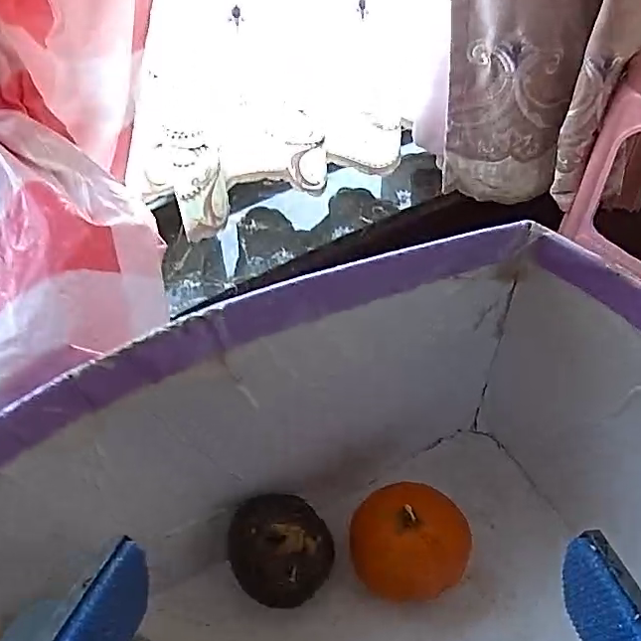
### What distance separates the purple-rimmed cardboard box at (493, 367) from the camera?
0.236 m

### What distance separates the dark wrinkled fruit at (278, 542) from the camera?
0.212 m

### How broad is the dark wrinkled fruit at (278, 542)?
0.039 m

